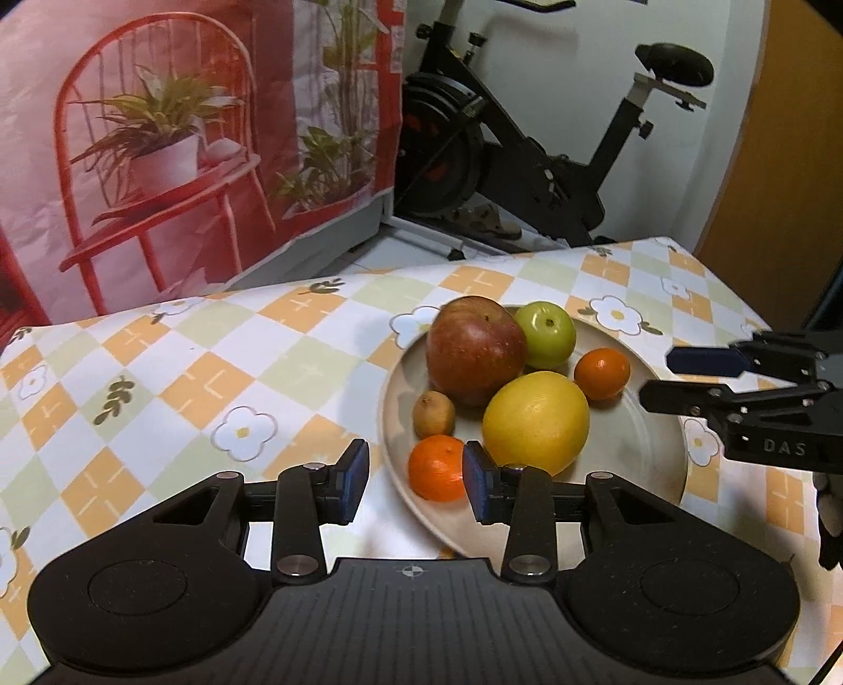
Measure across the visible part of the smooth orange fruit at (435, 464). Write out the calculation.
Actual size: about 3.5 cm
Edge pixels: (435, 435), (436, 501)
Apparent size = sqrt((436 - 435)^2 + (501 - 435)^2) = 66 px
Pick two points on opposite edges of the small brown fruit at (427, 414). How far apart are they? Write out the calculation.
Actual size: about 2.5 cm
Edge pixels: (412, 417), (455, 410)
Apparent size = sqrt((455 - 412)^2 + (417 - 410)^2) = 44 px
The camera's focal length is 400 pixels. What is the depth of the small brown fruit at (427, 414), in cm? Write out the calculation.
Distance = focal length * actual size / apparent size = 400 * 2.5 / 44 = 22.7 cm
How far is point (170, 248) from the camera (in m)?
0.626
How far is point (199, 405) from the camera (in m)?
0.244
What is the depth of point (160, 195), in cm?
55.4
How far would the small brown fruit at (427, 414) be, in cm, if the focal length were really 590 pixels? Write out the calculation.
Distance = focal length * actual size / apparent size = 590 * 2.5 / 44 = 33.5 cm
